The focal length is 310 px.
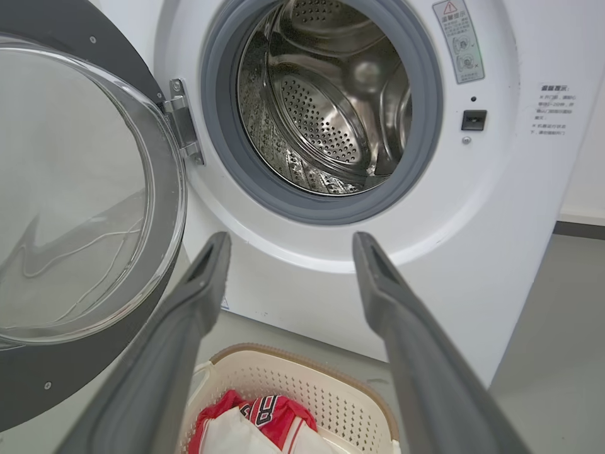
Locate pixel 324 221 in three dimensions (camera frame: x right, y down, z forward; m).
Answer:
(0.034, -0.010, 0.503)

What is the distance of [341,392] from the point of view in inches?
18.84

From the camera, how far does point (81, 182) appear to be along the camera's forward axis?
1.343 ft

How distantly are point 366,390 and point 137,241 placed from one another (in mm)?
411

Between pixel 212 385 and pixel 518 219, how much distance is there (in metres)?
0.501

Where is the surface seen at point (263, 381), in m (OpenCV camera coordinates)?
(-0.070, 0.274, 0.549)

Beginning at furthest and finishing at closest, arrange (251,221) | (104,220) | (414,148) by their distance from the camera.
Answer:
1. (251,221)
2. (104,220)
3. (414,148)

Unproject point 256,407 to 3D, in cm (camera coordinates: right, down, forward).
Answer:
(-7.8, 30.1, 51.3)

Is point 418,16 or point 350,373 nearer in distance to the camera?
point 418,16

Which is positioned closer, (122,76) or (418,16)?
(418,16)

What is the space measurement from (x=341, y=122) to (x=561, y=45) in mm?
552

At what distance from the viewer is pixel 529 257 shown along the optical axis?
1.268 ft

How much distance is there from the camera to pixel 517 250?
387mm

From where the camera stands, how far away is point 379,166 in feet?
2.679

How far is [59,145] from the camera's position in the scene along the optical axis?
0.377m

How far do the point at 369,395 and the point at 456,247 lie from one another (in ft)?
0.774

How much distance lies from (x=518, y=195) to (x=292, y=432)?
0.465m

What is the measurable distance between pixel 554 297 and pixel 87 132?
99.2 cm

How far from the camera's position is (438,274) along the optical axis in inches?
17.74

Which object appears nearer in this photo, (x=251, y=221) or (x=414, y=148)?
(x=414, y=148)

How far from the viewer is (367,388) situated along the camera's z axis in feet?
1.452

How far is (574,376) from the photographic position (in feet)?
1.930

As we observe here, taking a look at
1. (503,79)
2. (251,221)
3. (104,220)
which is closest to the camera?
(503,79)
